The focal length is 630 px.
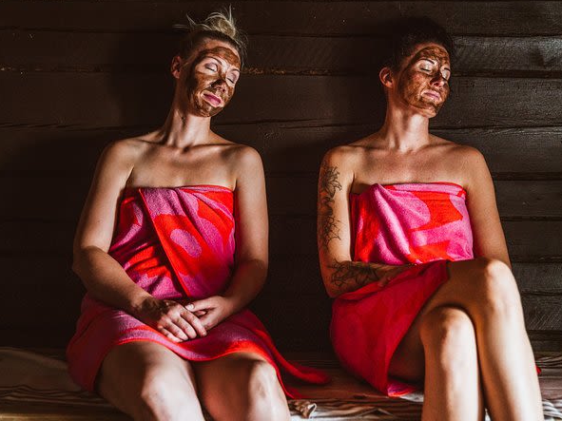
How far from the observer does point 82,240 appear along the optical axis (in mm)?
1892

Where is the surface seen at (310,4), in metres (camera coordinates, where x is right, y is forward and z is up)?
(0.11, 2.27, 0.75)

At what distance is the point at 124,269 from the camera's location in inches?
72.6

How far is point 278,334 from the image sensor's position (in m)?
2.26

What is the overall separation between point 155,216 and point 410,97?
0.91 metres

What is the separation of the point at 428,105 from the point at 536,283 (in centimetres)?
76

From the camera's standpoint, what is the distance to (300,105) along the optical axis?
7.44ft

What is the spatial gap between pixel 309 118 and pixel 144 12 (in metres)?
0.72

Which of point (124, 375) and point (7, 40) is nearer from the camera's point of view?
point (124, 375)

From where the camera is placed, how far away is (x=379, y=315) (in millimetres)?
1669

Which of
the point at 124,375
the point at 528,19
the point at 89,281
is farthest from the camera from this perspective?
the point at 528,19

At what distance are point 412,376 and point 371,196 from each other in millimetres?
579

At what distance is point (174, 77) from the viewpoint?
2221 mm

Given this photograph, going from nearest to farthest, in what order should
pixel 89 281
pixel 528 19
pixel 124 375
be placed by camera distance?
pixel 124 375, pixel 89 281, pixel 528 19

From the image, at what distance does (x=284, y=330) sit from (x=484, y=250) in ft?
2.51

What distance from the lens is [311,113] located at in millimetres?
2266

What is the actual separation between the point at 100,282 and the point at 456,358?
38.7 inches

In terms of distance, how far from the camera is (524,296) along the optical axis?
2.22 m

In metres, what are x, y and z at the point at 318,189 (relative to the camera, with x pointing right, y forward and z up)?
(0.13, 2.13, 0.07)

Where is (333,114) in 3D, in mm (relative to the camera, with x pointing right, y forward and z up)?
(189, 2261, 348)

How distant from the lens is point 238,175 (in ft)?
6.59

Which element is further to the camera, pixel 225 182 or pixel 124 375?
pixel 225 182
